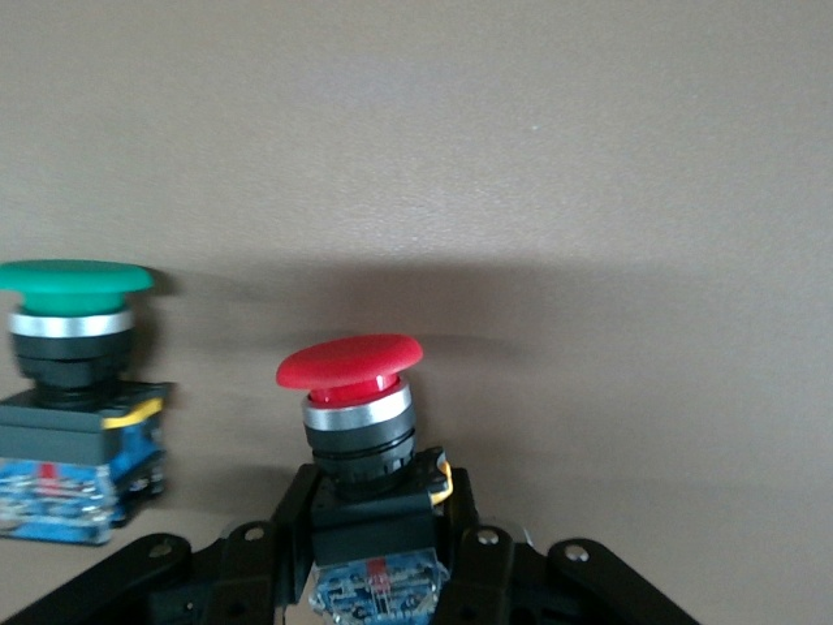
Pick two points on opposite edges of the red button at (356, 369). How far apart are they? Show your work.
True size: about 3.6 cm
Edge pixels: (277, 381), (418, 361)
Size in the image = sqrt((418 - 277)^2 + (381 - 361)^2) = 142 px
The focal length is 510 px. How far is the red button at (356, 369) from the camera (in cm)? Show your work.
Depth = focal length * true size / size in the image = 510 * 3.6 / 142 = 12.9 cm
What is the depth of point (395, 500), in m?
0.126
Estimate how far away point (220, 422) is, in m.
0.163
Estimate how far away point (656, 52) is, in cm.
14.5
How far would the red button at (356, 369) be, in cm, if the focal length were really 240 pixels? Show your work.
Depth = focal length * true size / size in the image = 240 * 3.6 / 142 = 6.1 cm
